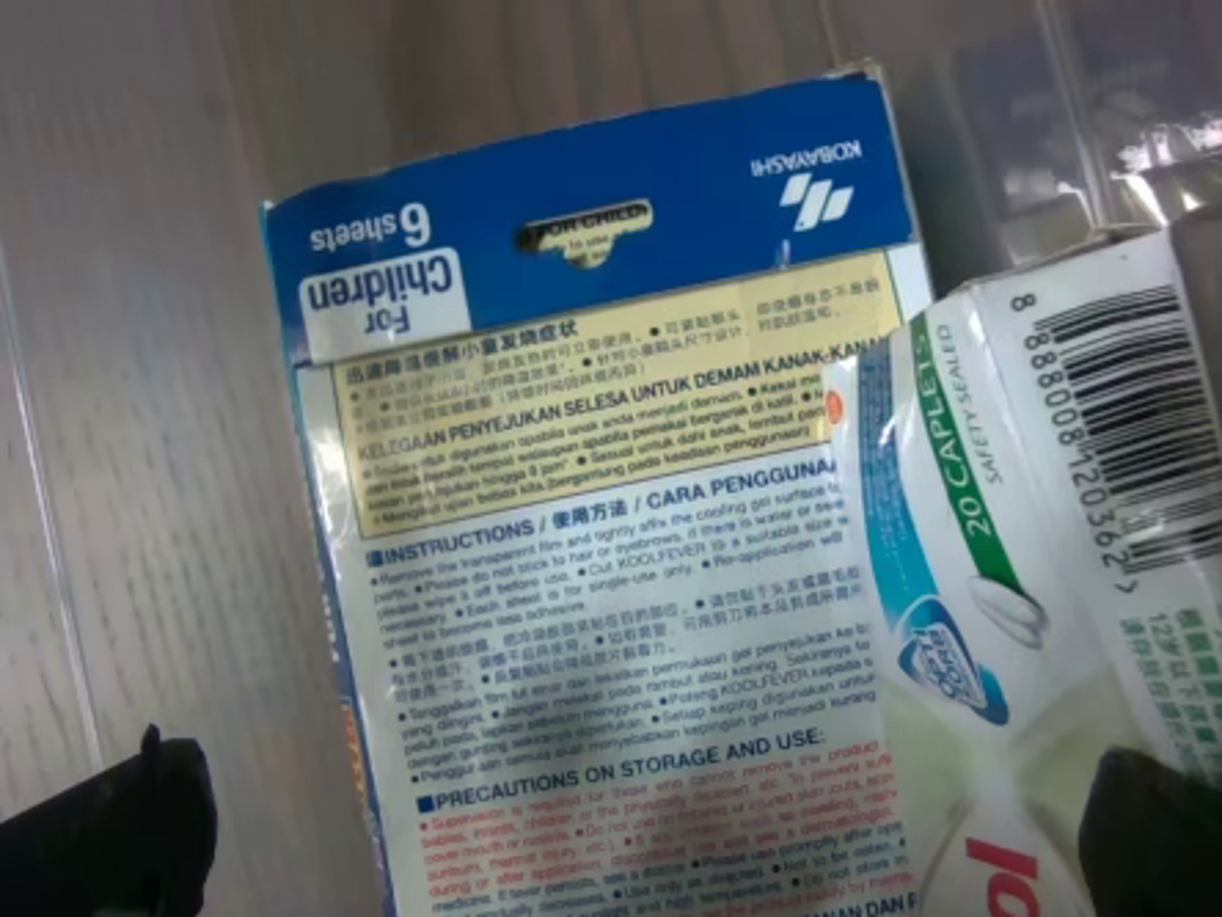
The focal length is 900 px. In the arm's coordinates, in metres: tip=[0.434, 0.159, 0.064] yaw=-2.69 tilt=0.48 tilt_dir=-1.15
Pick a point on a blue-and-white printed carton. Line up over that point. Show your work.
Blue-and-white printed carton: at (573, 607)
Going straight down, the gripper lands at: (642, 736)
Gap right in the picture ≈ -0.011 m
Gap up in the picture ≈ 0.020 m
Picture right, in the arm's axes = (cos(yaw), sin(yaw)) = (cos(-2.69), sin(-2.69)) = (-0.900, -0.436)
Picture up, in the arm's axes = (-sin(yaw), cos(yaw)) = (0.436, -0.900)
Move = gap right × picture right + gap up × picture up = -0.011 × (-0.900, -0.436) + 0.020 × (0.436, -0.900) = (0.019, -0.013) m
New position = tip + move = (0.434, 0.159) + (0.019, -0.013) = (0.453, 0.146) m
Length of the move = √(0.019² + (-0.013)²) = 0.023 m
Lined up before moving (within 0.02 m)? 0.023 ≥ 0.02, so no
